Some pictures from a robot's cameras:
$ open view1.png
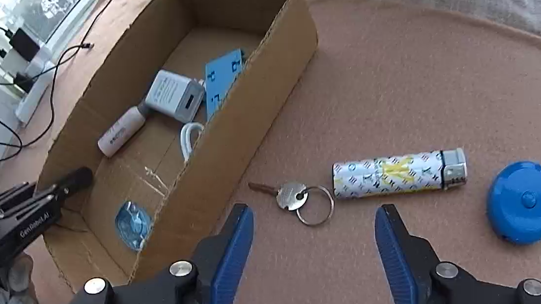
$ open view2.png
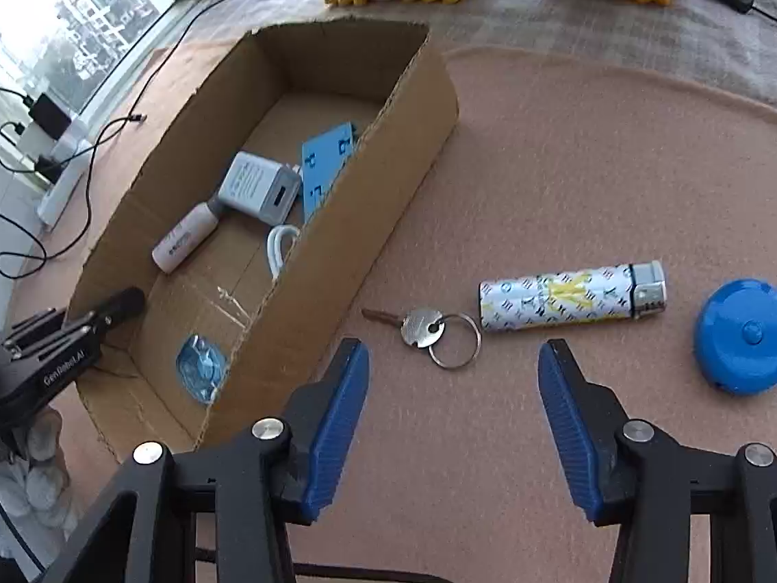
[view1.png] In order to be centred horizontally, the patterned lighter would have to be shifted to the left.
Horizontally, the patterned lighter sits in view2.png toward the right.
